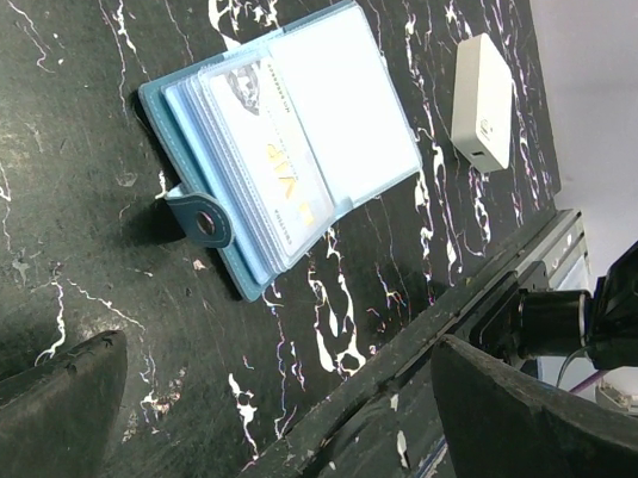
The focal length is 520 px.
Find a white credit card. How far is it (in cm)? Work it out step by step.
Position in the image: (289, 191)
Edge pixels: (231, 69), (305, 245)
Span in pixels = √((305 - 231)² + (245 - 69)²) = 191 px
Actual span ≈ 8.7 cm
Distance from the camera = focal length · actual span / span in pixels = 520 · 8.7 / 191 = 23.7 cm
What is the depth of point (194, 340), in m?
0.22
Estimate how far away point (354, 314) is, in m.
0.31
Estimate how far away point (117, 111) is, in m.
0.20
